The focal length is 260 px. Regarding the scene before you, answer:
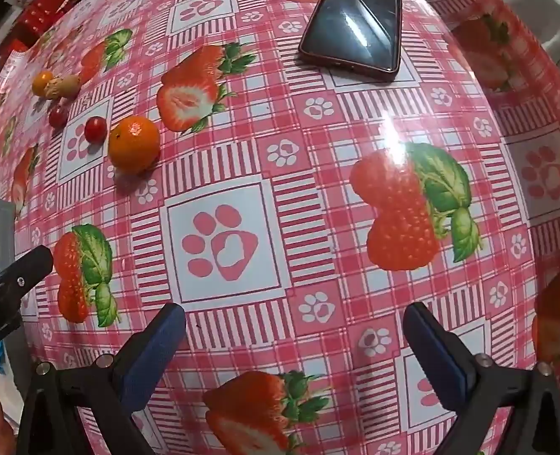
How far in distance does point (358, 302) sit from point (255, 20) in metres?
0.246

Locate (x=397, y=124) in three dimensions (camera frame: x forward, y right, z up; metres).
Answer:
(0.153, 0.079, 0.070)

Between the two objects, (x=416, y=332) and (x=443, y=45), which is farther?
(x=443, y=45)

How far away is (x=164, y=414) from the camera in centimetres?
14.2

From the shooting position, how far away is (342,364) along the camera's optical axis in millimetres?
136

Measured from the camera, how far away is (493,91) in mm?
142

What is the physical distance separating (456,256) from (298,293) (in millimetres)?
104

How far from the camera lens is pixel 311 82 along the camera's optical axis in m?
0.164

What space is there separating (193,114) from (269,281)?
12.8cm

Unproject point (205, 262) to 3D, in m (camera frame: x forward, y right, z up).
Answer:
(0.153, -0.046, -0.021)

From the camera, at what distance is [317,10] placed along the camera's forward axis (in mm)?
163

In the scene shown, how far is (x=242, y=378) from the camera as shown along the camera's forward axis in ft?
0.460

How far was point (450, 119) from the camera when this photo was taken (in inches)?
5.89

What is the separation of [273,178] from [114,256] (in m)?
0.128

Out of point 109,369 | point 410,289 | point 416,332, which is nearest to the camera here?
point 109,369

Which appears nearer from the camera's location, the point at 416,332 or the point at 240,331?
the point at 416,332

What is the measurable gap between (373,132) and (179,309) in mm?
153

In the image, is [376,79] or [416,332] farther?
[376,79]

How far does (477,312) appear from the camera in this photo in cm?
13.0

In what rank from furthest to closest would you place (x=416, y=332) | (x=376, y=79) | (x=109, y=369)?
(x=376, y=79), (x=416, y=332), (x=109, y=369)

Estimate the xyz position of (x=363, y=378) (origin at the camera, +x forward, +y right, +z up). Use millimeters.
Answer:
(134, 50, -93)

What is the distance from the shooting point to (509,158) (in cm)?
13.9

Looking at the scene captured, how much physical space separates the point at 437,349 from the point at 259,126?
0.159 m
